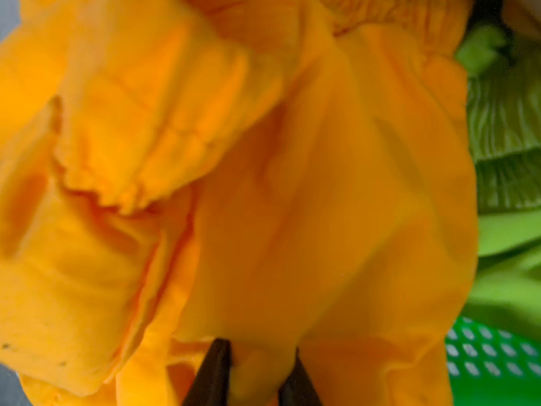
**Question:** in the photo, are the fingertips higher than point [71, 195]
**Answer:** No.

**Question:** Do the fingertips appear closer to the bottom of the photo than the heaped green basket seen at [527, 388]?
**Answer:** No.

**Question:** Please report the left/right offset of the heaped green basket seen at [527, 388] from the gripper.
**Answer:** 10.8 centimetres right.

